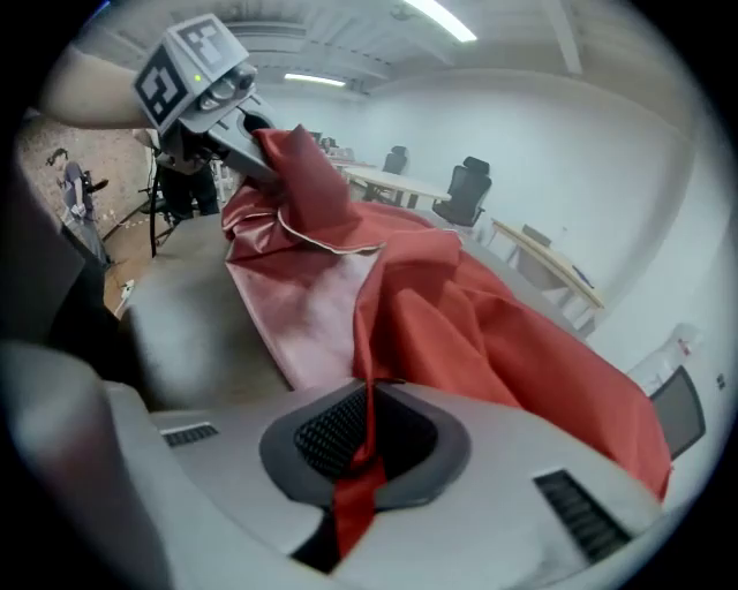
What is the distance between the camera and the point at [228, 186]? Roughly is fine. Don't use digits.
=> Two hundred eighty-nine centimetres.
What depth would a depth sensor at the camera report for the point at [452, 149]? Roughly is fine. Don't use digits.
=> One hundred ninety-eight centimetres.
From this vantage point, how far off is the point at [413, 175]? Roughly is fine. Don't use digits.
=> Two hundred seventy-five centimetres.
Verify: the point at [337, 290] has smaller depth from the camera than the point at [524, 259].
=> Yes.
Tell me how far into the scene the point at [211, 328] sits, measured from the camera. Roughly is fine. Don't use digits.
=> Fourteen centimetres.
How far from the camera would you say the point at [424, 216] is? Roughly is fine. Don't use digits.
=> Fifty-eight centimetres.
